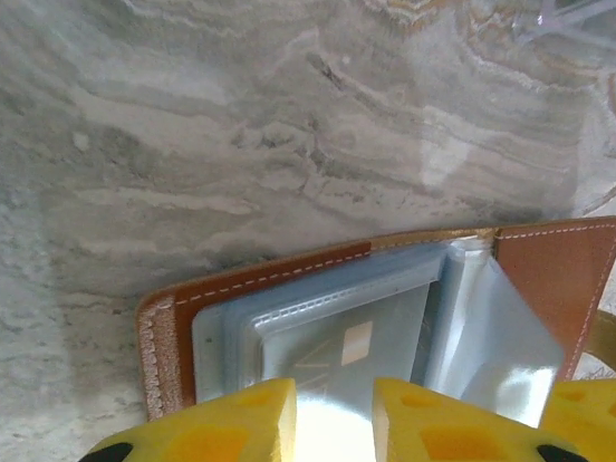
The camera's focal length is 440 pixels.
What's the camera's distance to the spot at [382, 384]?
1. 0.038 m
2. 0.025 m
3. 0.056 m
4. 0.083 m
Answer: 4
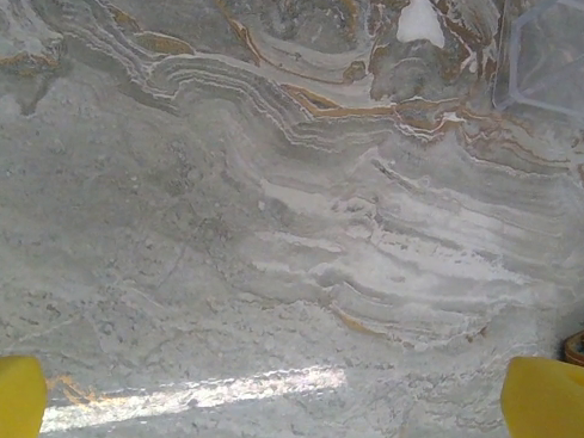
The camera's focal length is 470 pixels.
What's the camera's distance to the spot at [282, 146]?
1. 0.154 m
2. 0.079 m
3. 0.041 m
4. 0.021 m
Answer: 1
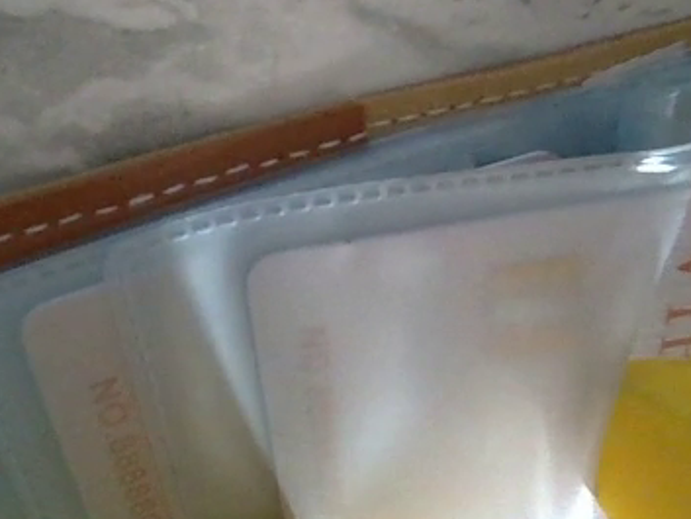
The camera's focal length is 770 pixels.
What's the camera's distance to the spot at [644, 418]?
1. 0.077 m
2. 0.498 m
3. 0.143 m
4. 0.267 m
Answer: 1
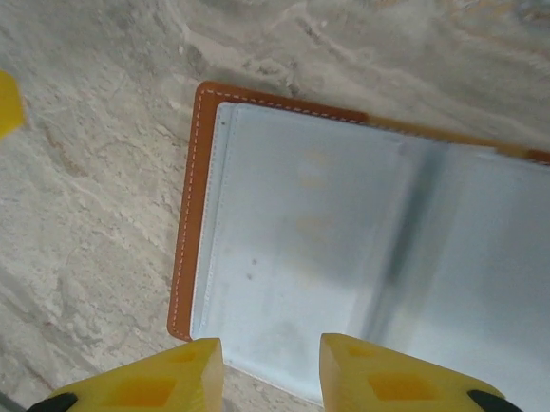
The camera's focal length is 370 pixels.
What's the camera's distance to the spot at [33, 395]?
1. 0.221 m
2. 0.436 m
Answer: 1
